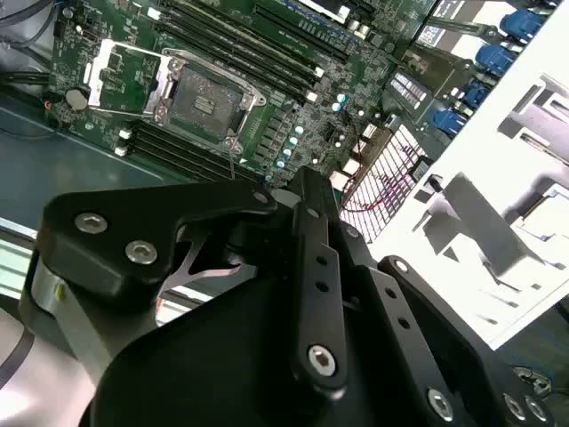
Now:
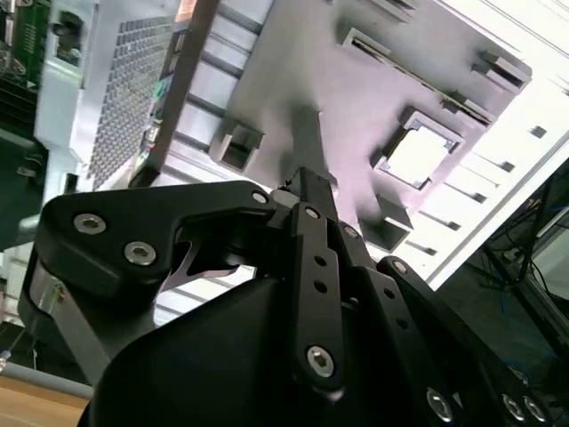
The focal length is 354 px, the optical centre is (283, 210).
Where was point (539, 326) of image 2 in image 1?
out of view
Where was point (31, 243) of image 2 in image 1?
hidden
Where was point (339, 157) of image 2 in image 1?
hidden
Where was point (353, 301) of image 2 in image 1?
on the gripper
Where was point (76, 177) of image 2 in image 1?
hidden
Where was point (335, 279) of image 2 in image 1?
on the gripper
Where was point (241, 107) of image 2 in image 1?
hidden
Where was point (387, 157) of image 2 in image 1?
[523, 217]
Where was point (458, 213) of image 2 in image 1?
[567, 256]
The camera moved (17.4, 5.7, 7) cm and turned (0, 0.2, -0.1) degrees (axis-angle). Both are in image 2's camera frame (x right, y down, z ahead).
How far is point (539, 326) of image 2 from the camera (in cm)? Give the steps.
In image 1: out of view, so can't triangulate
Depth by eye ≈ 95.3 cm
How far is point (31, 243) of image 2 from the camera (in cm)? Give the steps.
In image 1: hidden, so can't triangulate
Depth by eye ≈ 20.2 cm
